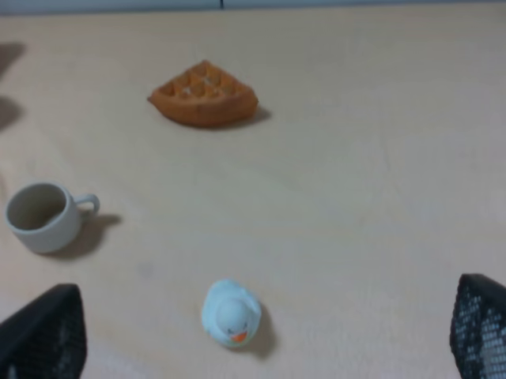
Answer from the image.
Q1. lateral offset of the waffle from the gripper fingers in cm?
A1. Left: 4.2 cm.

Q2. Please estimate how far the waffle lies ahead of the gripper tips along its pointing axis. Use cm.
A2. 39.0 cm.

